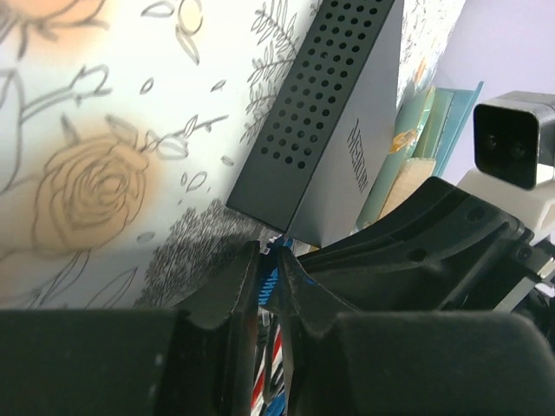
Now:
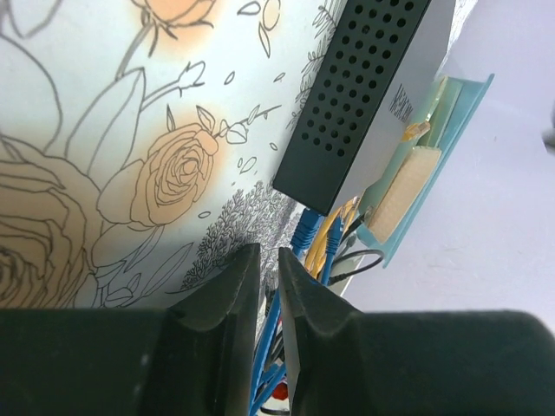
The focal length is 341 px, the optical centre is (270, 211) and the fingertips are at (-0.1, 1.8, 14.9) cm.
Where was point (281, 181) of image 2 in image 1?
[237, 200]
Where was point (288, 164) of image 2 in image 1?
[245, 180]
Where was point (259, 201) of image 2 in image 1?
[221, 220]
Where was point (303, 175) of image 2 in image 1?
[262, 192]
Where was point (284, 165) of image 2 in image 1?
[241, 182]
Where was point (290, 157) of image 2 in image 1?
[247, 173]
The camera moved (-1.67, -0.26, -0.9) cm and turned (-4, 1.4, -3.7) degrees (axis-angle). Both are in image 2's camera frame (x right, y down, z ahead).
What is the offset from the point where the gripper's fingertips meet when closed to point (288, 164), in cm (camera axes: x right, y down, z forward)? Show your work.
Match in image 1: (245, 180)
Lens distortion: small
With the camera's turn undone = (245, 180) rotated by (4, -1.4, 3.7) degrees = (239, 154)
Disparity in x = 239 − 288 = -49 px
Pixels from centre = 239 − 270 = -31 px
Depth = (focal length × move right − pixels from centre × move ahead) / disparity = (341 × (-1.67) − (-31) × (-0.9)) / (-49) = (-569.47 − 27.9) / (-49) = -597.37 / (-49) = 12.2 cm
Right of the camera = (x − centre x) × depth / focal length = (288 − 270) × 12.2 / 341 = 0.6 cm
Down from the camera = (y − centre y) × depth / focal length = (164 − 211) × 12.2 / 341 = -1.7 cm
Offset = (right, down, depth) − fingertips = (0.6, -1.7, 12.2) − (-0.1, 1.8, 14.9) = (0.7, -3.5, -2.7) cm
If I closed now, would that point be between the fingertips? no
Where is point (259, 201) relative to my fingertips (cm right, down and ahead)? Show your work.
Match in image 1: (221, 220)
Lens distortion: small
With the camera's turn undone = (221, 220) rotated by (4, -1.4, 3.7) degrees = (213, 193)
Disparity in x = 213 − 259 = -46 px
Pixels from centre = 213 − 270 = -57 px
Depth = (focal length × move right − pixels from centre × move ahead) / disparity = (341 × (-1.67) − (-57) × (-0.9)) / (-46) = (-569.47 − 51.3) / (-46) = -620.77 / (-46) = 13.5 cm
Right of the camera = (x − centre x) × depth / focal length = (259 − 270) × 13.5 / 341 = -0.4 cm
Down from the camera = (y − centre y) × depth / focal length = (201 − 211) × 13.5 / 341 = -0.4 cm
Offset = (right, down, depth) − fingertips = (-0.4, -0.4, 13.5) − (-0.1, 1.8, 14.9) = (-0.3, -2.2, -1.4) cm
If I closed now, would that point be between the fingertips? no
